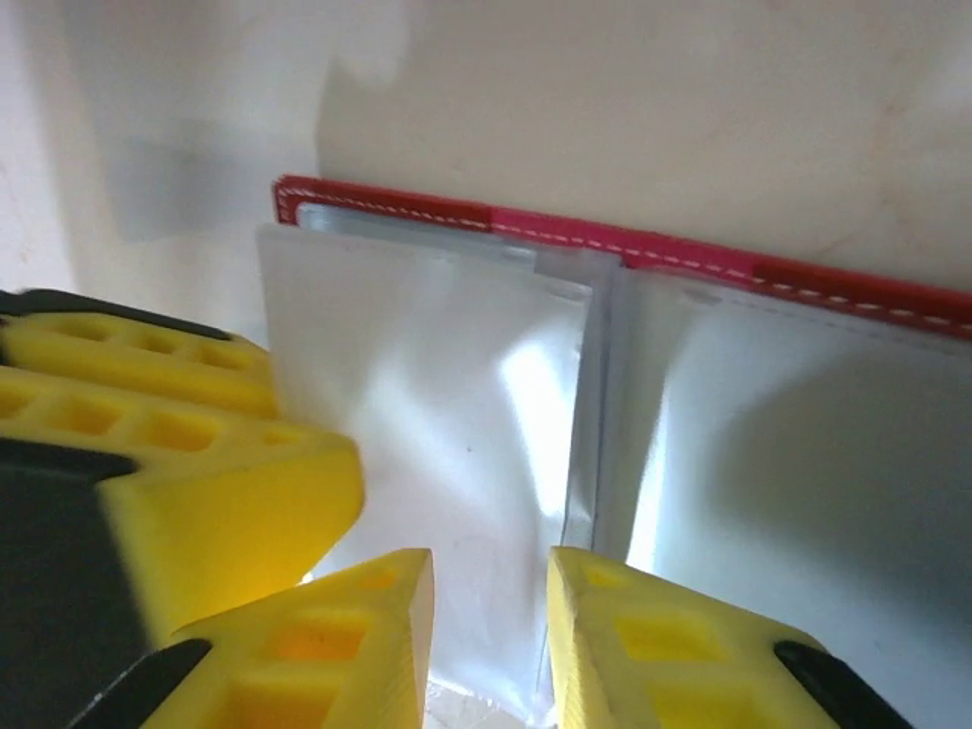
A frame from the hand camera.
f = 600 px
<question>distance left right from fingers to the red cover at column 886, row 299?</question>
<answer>Right 0.042 meters.</answer>
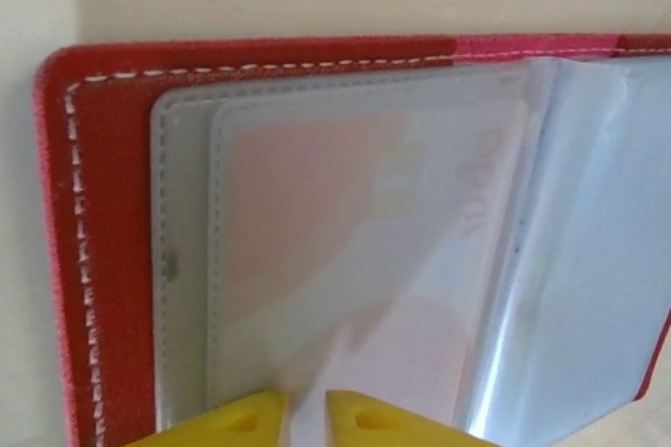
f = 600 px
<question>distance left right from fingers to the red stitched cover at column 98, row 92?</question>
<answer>Left 0.023 meters.</answer>
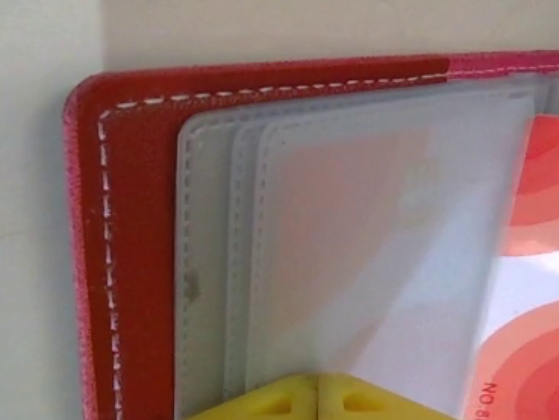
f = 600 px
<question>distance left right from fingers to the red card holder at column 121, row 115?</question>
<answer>Left 0.021 meters.</answer>
